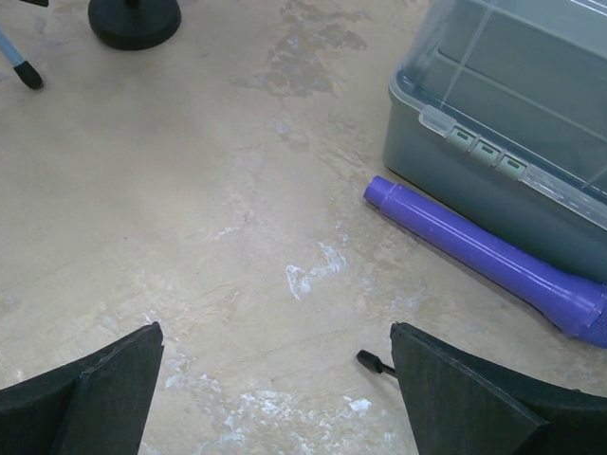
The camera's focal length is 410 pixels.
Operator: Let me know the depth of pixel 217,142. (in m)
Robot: 0.429 metres
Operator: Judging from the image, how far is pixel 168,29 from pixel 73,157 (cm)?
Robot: 20.1 centimetres
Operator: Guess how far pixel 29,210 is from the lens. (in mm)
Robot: 381 millimetres
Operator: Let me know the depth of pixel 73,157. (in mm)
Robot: 411 millimetres
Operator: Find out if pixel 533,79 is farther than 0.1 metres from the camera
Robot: yes
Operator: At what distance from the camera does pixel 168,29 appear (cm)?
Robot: 49.2 centimetres
